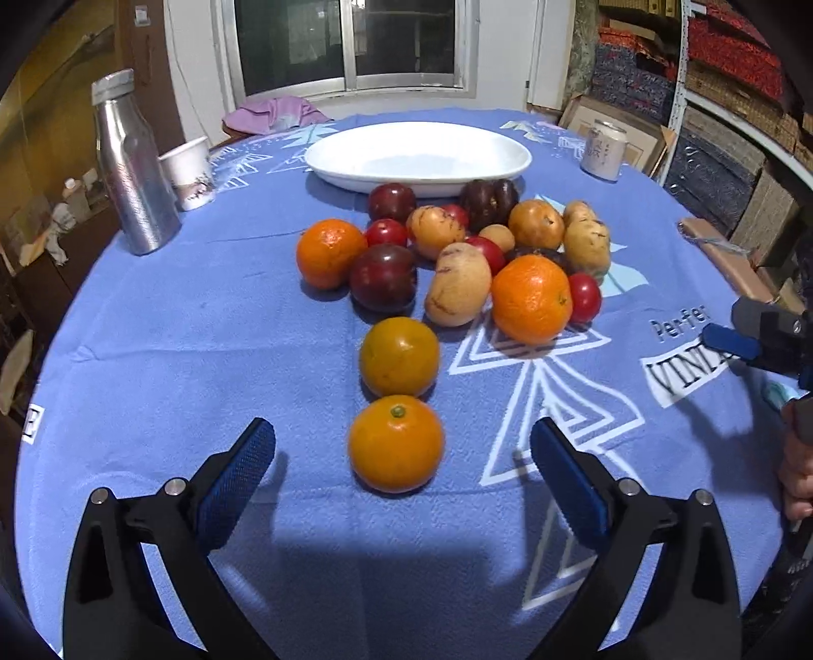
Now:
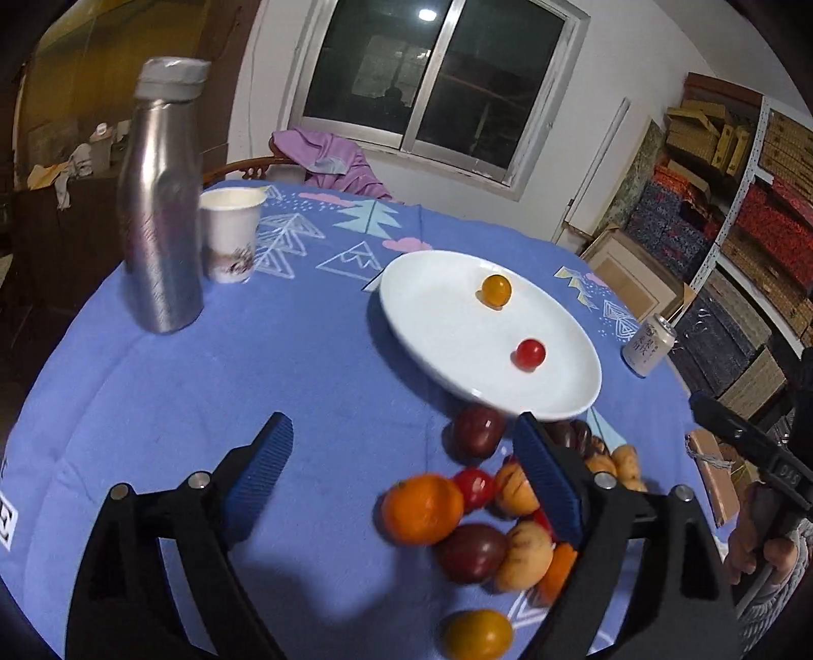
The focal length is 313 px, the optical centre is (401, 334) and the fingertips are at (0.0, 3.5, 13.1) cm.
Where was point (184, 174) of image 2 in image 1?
[139, 133]
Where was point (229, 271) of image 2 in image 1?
[196, 197]
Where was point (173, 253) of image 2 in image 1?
[145, 183]
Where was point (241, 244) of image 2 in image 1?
[198, 173]
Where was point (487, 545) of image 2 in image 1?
[389, 256]
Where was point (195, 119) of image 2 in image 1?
[136, 103]
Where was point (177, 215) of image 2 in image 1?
[141, 158]
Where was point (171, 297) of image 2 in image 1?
[152, 216]
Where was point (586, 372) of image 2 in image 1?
[511, 155]
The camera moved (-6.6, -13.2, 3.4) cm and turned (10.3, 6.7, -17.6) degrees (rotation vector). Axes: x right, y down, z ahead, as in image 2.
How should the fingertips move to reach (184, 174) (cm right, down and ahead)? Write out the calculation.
Match in image 1: (139, 133)
Lens distortion: too large to triangulate
Depth ≈ 15.7 cm
Right of the camera ≈ -15.1 cm
Down from the camera ≈ -11.1 cm
From the fingertips = (right, down, depth) - fingertips = (-15.1, -11.1, 15.7) - (0.0, 3.5, 13.1) = (-15.1, -14.6, 2.6) cm
Between the fingers? no
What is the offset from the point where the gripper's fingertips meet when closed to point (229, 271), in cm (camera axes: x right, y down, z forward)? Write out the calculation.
Match in image 1: (196, 197)
Lens distortion: too large to triangulate
Depth ≈ 27.1 cm
Right of the camera ≈ -17.0 cm
Down from the camera ≈ -6.2 cm
From the fingertips = (right, down, depth) - fingertips = (-17.0, -6.2, 27.1) - (0.0, 3.5, 13.1) = (-17.0, -9.7, 14.0) cm
Between the fingers? no
